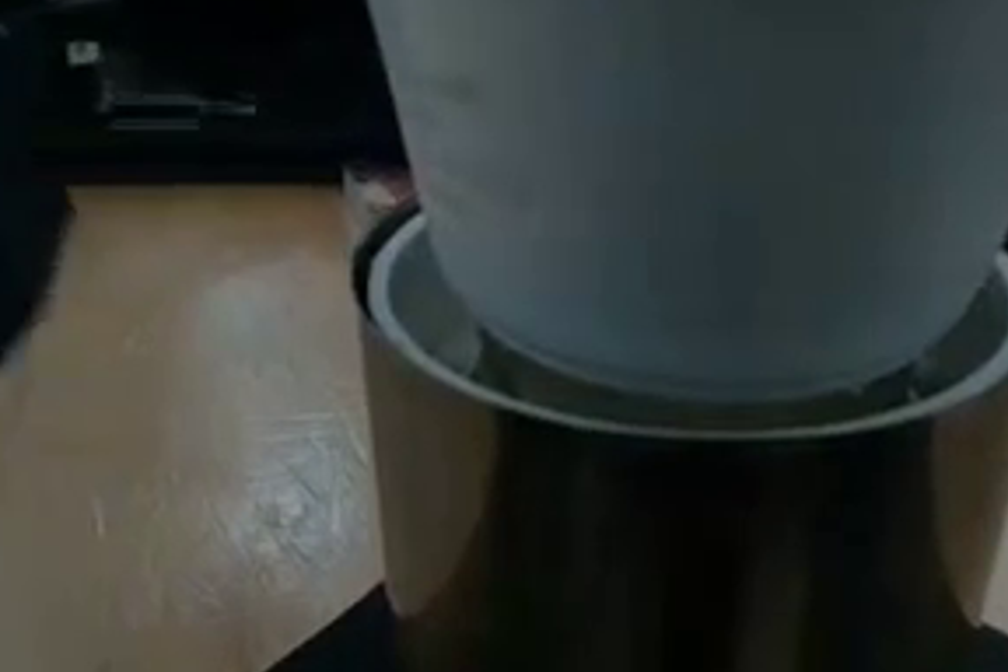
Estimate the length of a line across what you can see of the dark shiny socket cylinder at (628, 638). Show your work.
Physical size: about 3.7 cm
Edge pixels: (400, 632), (967, 648)
Apparent size = sqrt((967 - 400)^2 + (648 - 632)^2) = 567 px
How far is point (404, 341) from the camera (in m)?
0.062
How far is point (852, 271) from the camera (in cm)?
5.7
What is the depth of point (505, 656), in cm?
6.7
